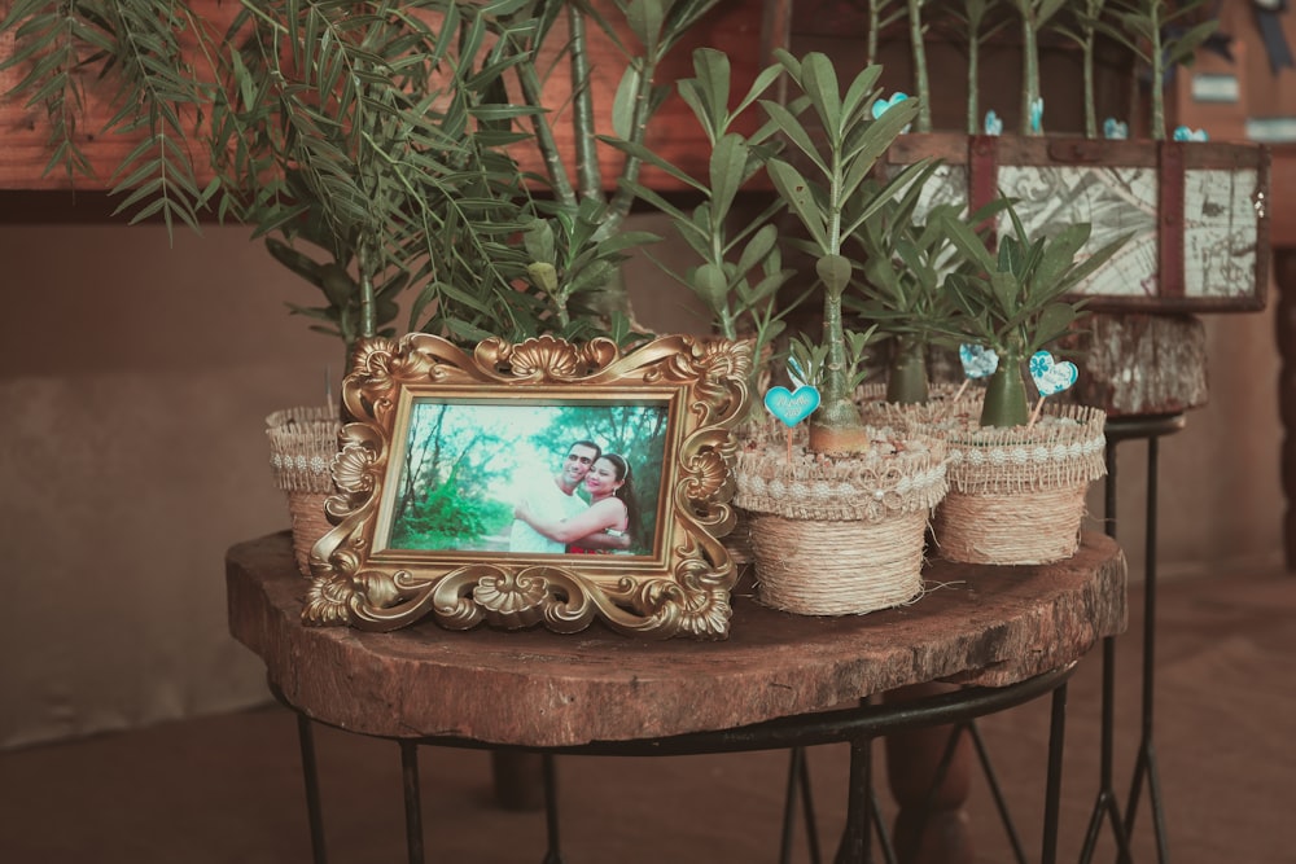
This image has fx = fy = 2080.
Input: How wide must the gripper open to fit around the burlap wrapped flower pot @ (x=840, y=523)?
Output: Best guess: 114 mm.
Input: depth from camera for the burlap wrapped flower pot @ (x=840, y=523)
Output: It's 1152 mm away.
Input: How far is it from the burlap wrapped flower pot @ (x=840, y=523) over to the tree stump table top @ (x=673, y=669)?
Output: They're about 135 mm apart.
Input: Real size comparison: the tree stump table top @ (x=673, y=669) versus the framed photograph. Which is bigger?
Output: bigger is the tree stump table top
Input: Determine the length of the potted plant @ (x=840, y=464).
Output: Somewhere around 315 mm.
